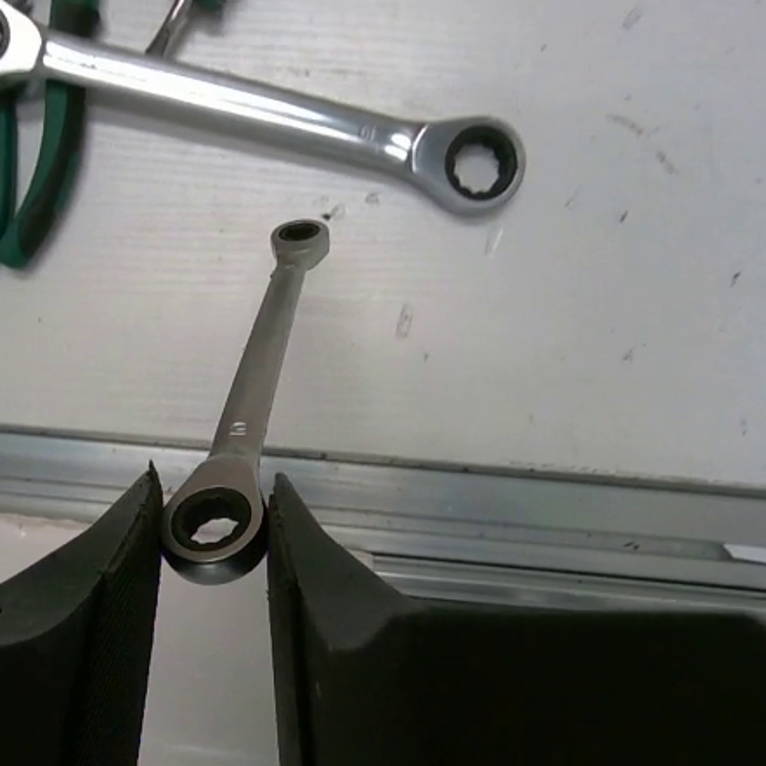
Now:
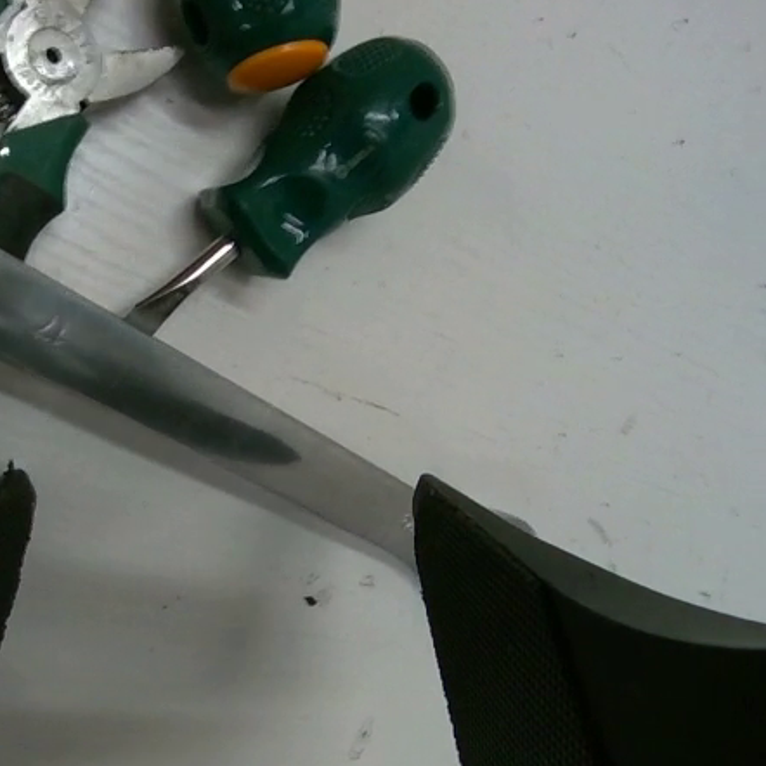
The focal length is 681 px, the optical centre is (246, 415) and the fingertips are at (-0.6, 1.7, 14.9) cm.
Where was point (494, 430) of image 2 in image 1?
[464, 63]
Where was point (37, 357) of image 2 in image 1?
[91, 81]
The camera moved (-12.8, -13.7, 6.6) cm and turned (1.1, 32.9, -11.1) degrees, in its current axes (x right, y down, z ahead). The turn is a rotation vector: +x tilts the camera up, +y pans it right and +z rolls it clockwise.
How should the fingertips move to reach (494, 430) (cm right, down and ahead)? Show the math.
Match in image 1: (464, 63)
Lens distortion: small
Without the rotation = (464, 63) rotated by (-1.1, -32.9, 11.1) degrees = (125, 101)
Disparity in x = 125 - 494 = -369 px
Pixels from centre = 125 - 246 = -121 px
Depth = (focal length * move right - pixels from centre * move ahead) / disparity = (681 * (-12.8) - (-121) * 6.6) / (-369) = (-8716.8 - (-798.6)) / (-369) = -7918.2 / (-369) = 21.5 cm
Right of the camera = (x - centre x) * depth / focal length = (494 - 246) * 21.5 / 681 = 7.8 cm
Down from the camera = (y - centre y) * depth / focal length = (430 - 415) * 21.5 / 681 = 0.5 cm
From the fingertips = (right, down, depth) - fingertips = (7.8, 0.5, 21.5) - (-0.6, 1.7, 14.9) = (8.4, -1.2, 6.6) cm
Between the fingers? no
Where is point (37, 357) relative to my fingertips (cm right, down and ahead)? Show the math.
Match in image 1: (91, 81)
Lens distortion: small
Without the rotation = (91, 81) rotated by (-1.1, -32.9, 11.1) degrees = (-335, -92)
Disparity in y = -92 - 357 = -449 px
Pixels from centre = -92 - 415 = -507 px
Depth = (focal length * move down - pixels from centre * move ahead) / disparity = (681 * (-13.7) - (-507) * 6.6) / (-449) = (-9329.7 - (-3346.2)) / (-449) = -5983.5 / (-449) = 13.3 cm
Right of the camera = (x - centre x) * depth / focal length = (37 - 246) * 13.3 / 681 = -4.1 cm
Down from the camera = (y - centre y) * depth / focal length = (357 - 415) * 13.3 / 681 = -1.1 cm
From the fingertips = (right, down, depth) - fingertips = (-4.1, -1.1, 13.3) - (-0.6, 1.7, 14.9) = (-3.5, -2.8, -1.6) cm
Between the fingers? no
